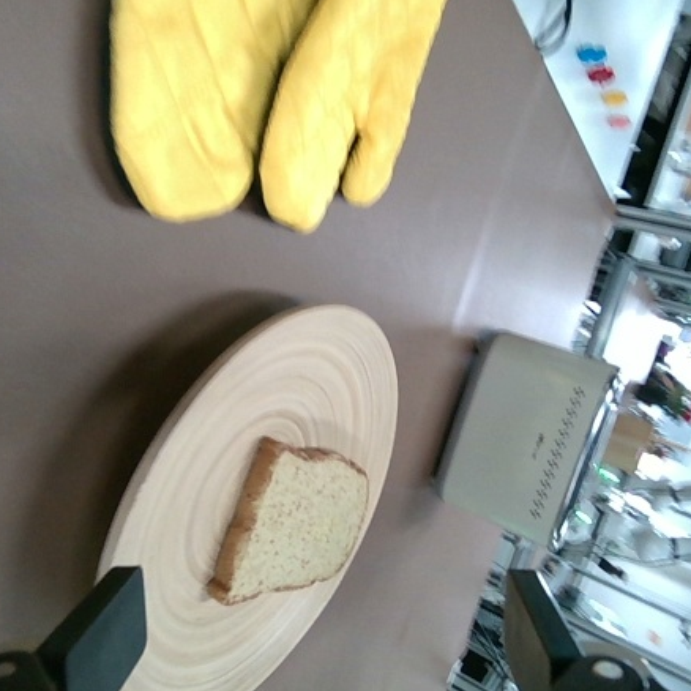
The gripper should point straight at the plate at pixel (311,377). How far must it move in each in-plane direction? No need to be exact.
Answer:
left: 27 mm, up: 34 mm
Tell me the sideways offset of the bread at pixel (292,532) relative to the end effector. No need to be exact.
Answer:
left: 43 mm
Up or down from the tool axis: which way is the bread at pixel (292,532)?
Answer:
down
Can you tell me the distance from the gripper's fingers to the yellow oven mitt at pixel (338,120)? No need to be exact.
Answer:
269 mm
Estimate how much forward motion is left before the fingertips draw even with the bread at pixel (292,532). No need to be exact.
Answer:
288 mm
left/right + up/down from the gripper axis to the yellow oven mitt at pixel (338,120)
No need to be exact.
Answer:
left: 4 mm, up: 187 mm
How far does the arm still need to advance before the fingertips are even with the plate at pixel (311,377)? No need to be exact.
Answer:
278 mm
